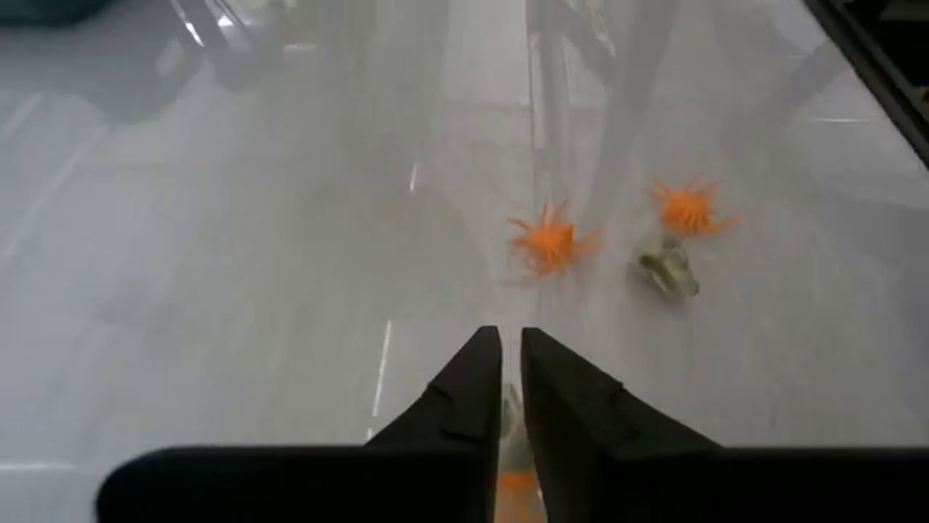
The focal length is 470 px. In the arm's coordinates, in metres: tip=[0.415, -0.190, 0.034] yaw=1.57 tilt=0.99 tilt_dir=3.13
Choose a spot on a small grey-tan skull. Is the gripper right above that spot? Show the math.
Small grey-tan skull: pixel (666, 272)
Spot straight below the gripper: (501, 400)
Error right in the picture ~ 0.053 m
Error up in the picture ~ 0.038 m
Picture right, in the arm's axes = (cos(yaw), sin(yaw)) = (cos(1.57), sin(1.57)) = (0.001, 1.000)
Picture up, in the arm's axes = (-sin(yaw), cos(yaw)) = (-1.000, 0.001)
Move = error right * picture right + error up * picture up = 0.053 * (0.001, 1.000) + 0.038 * (-1.000, 0.001) = (-0.038, 0.053) m
New position = tip + move = (0.415, -0.190) + (-0.038, 0.053) = (0.377, -0.137) m
Length of the move = sqrt((-0.038)**2 + 0.053**2) = 0.065 m
Lined up (within 0.02 m)? 0.065 >= 0.02, so no
